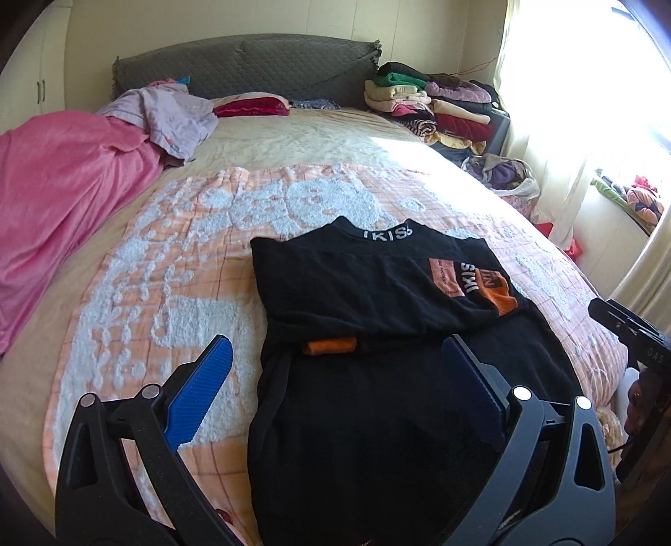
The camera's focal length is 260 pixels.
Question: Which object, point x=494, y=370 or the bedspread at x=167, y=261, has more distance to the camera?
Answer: the bedspread at x=167, y=261

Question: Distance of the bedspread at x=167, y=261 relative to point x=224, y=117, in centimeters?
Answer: 129.5 cm

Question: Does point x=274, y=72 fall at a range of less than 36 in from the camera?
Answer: no

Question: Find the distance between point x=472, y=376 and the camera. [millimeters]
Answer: 78 mm

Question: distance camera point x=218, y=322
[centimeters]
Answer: 26.4 cm

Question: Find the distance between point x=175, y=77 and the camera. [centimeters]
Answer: 124.0 cm

